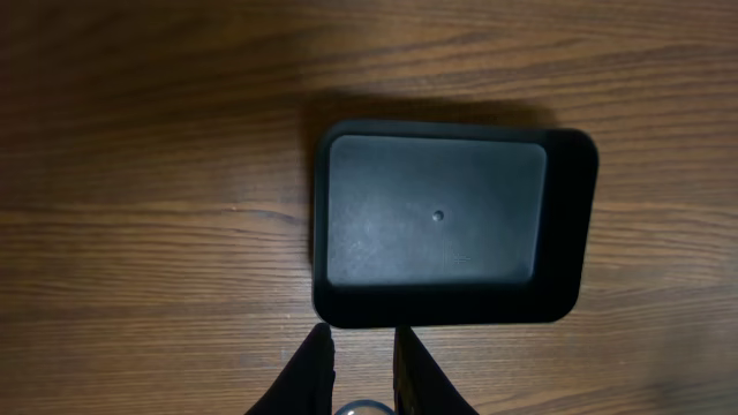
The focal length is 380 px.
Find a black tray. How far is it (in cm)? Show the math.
Position in the image: (572, 231)
Endpoints: (314, 223), (589, 227)
Apparent size = sqrt((589 - 314)^2 + (227 - 223)^2) = 275 px
Actual size: about 18.6 cm
Distance from the camera = focal length * actual size / apparent size = 380 * 18.6 / 275 = 25.7 cm
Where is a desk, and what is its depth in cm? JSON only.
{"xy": [140, 254], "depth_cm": 25.6}
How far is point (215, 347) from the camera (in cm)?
27.4
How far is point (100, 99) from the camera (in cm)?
23.8
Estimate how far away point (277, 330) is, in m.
0.278
